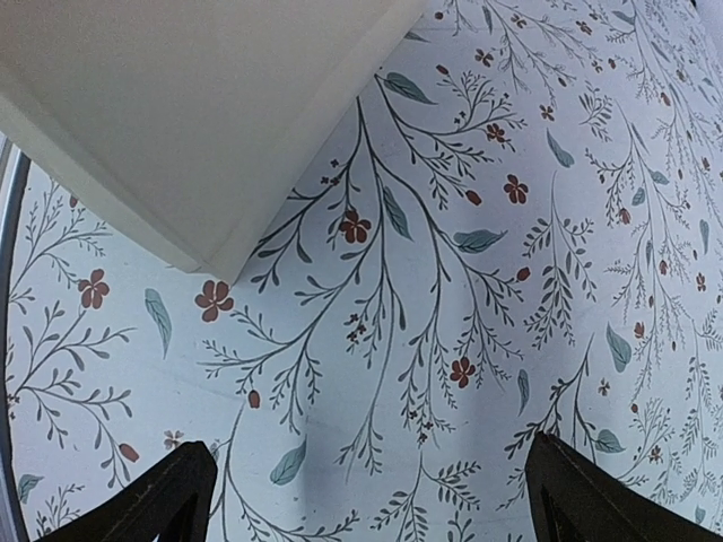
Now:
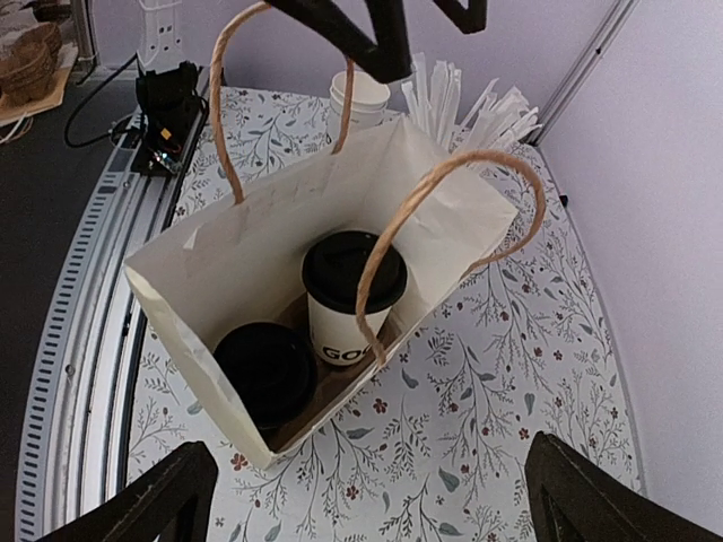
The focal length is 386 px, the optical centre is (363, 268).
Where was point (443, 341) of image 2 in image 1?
[599, 104]
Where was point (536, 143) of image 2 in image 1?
out of view
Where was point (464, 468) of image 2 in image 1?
[639, 328]
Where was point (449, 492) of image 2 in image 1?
[616, 373]
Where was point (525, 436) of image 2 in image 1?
[702, 287]
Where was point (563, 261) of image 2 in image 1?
[709, 64]
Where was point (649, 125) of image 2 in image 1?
out of view
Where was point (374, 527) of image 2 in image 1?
[497, 445]
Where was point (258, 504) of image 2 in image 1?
[255, 400]
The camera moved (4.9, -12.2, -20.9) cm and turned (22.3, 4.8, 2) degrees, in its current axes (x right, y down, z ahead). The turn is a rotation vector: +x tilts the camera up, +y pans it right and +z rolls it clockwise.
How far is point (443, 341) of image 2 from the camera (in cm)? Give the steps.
Match in image 1: (599, 104)
Lens distortion: too large to triangulate
Estimated depth ≈ 48.5 cm
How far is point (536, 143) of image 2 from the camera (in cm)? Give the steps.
Match in image 1: out of view, so can't triangulate
Estimated depth ≈ 84.9 cm
